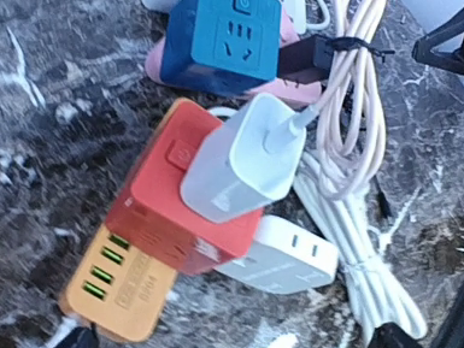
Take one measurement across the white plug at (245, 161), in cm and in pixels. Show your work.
True size ≈ 5.7 cm
Endpoints: (221, 222), (272, 96)
Apparent size = √((272 − 221)² + (222 − 96)²) = 136 px
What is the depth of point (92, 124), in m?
0.271
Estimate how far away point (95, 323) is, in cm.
18.7
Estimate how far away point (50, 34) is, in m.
0.287
